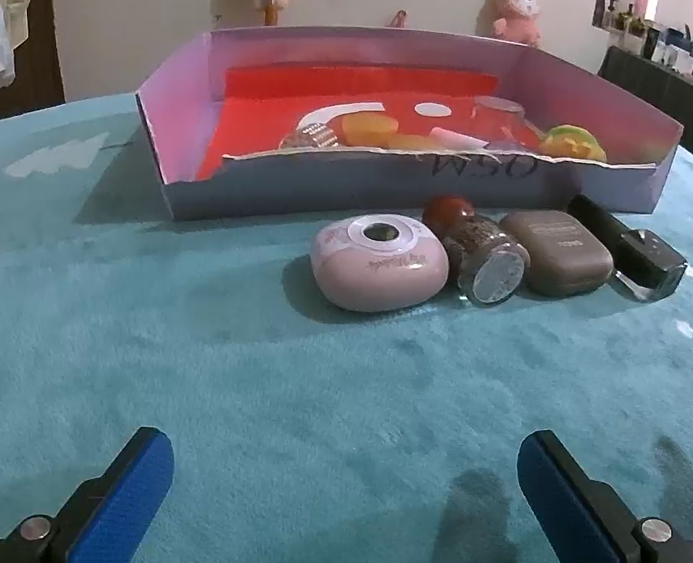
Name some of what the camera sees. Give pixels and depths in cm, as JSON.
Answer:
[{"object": "pink rounded case", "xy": [378, 272], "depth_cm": 15.5}, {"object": "teal plush worktop", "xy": [128, 354], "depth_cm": 14.5}, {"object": "brown rounded case", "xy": [556, 252], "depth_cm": 17.6}, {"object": "black square-based bottle", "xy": [632, 252], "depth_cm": 18.6}, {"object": "shallow cardboard box", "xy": [404, 187], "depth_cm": 21.3}, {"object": "red cap", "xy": [448, 212], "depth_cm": 18.7}]

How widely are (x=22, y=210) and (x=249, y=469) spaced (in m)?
0.229

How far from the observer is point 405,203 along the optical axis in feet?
0.733

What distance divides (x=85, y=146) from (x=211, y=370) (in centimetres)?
26.4

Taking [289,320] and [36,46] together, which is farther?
[36,46]

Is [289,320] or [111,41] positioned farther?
[111,41]

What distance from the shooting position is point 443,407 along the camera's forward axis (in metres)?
0.135

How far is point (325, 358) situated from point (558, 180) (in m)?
0.164

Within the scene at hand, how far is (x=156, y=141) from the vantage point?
0.616 ft

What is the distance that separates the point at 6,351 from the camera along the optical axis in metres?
0.140

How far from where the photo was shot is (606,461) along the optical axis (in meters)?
0.118

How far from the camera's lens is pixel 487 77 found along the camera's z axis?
384 mm

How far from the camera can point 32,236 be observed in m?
0.201

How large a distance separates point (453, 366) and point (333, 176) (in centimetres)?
10.2

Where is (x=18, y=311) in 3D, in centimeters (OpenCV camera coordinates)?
(-14.3, 1.1, 15.7)

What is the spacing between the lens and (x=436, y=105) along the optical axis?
1.220 ft

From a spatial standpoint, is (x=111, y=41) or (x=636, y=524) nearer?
(x=636, y=524)

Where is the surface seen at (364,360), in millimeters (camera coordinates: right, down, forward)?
(6, 26, 149)
